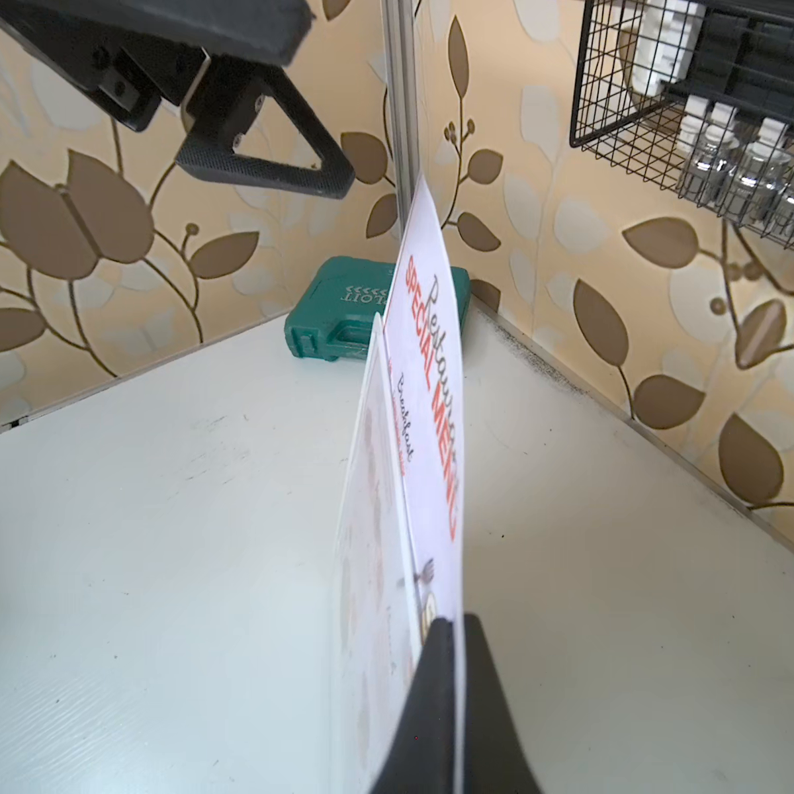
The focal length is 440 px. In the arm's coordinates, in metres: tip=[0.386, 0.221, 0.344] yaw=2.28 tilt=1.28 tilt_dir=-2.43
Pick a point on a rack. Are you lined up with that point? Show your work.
Rack: pixel (718, 153)
Where the gripper would land, going straight down: (453, 642)
Offset right in the picture ≈ 0.139 m
Offset up in the picture ≈ 0.217 m
Picture right, in the arm's axes = (cos(yaw), sin(yaw)) = (cos(2.28), sin(2.28)) = (-0.651, 0.759)
Picture up, in the arm's axes = (-sin(yaw), cos(yaw)) = (-0.759, -0.651)
Move = offset right * picture right + offset up * picture up = 0.139 * (-0.651, 0.759) + 0.217 * (-0.759, -0.651) = (-0.255, -0.036) m
Target = tip + move = (0.386, 0.221) + (-0.255, -0.036) = (0.131, 0.185) m
Length of the move = sqrt((-0.255)^2 + (-0.036)^2) = 0.258 m
Lined up (within 0.02 m)? 0.258 >= 0.02, so no
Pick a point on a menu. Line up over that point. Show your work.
Menu: pixel (433, 413)
Where the gripper would land, going straight down: (453, 642)
Offset right in the picture ≈ -0.006 m
Offset up in the picture ≈ 0.046 m
Picture right, in the arm's axes = (cos(yaw), sin(yaw)) = (cos(2.28), sin(2.28)) = (-0.651, 0.759)
Picture up, in the arm's axes = (-sin(yaw), cos(yaw)) = (-0.759, -0.651)
Move = offset right * picture right + offset up * picture up = -0.006 * (-0.651, 0.759) + 0.046 * (-0.759, -0.651) = (-0.031, -0.035) m
Target = tip + move = (0.386, 0.221) + (-0.031, -0.035) = (0.355, 0.186) m
Length of the move = sqrt((-0.031)^2 + (-0.035)^2) = 0.047 m
Lined up already (within 0.02 m)? 0.047 >= 0.02, so no
